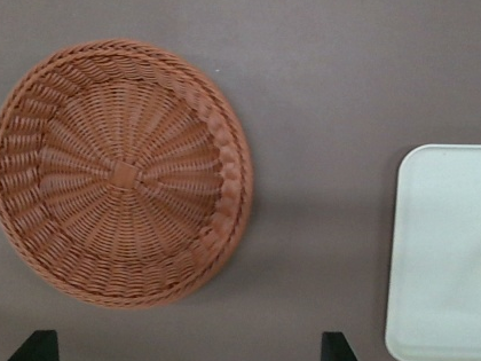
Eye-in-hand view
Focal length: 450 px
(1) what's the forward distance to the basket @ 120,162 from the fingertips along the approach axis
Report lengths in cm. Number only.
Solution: 36.0
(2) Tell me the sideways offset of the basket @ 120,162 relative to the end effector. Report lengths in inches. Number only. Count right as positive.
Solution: -4.2
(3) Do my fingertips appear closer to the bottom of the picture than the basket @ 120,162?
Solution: yes
